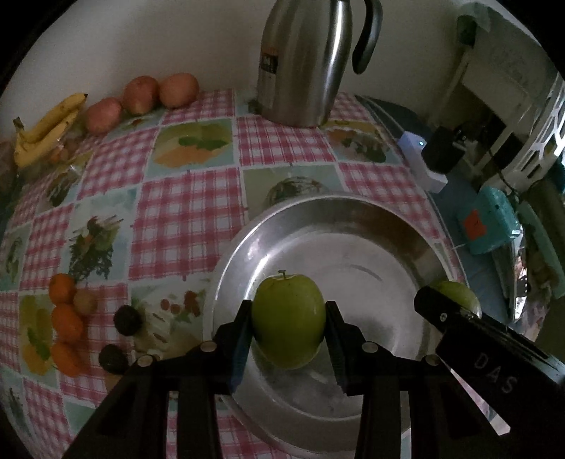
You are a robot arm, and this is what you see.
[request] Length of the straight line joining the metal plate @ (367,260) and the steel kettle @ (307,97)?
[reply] That's roughly 235mm.
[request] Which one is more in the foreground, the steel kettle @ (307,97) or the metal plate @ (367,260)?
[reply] Should be the metal plate.
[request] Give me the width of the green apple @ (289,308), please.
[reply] Just about 35mm.
